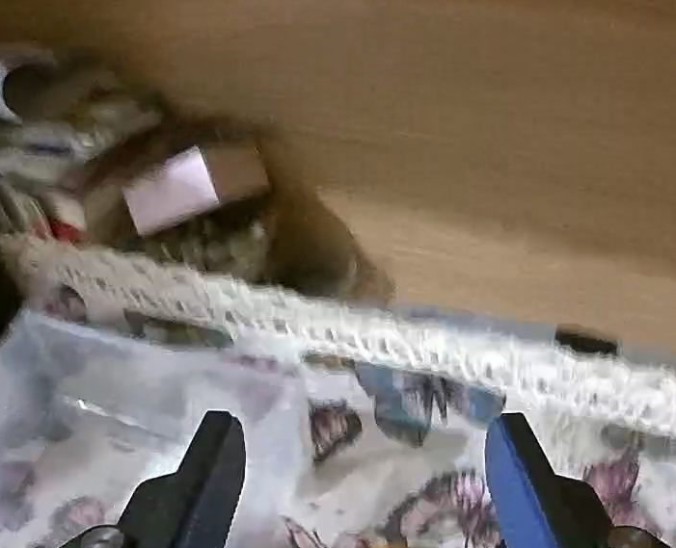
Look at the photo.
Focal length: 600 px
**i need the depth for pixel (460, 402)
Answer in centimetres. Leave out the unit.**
32.7

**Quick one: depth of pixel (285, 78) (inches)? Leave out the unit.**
14.7

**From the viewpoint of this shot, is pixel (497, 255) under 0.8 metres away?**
Yes

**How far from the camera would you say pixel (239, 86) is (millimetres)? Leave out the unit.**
387

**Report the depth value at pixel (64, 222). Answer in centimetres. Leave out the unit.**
37.1

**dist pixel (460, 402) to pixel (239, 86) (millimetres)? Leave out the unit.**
249

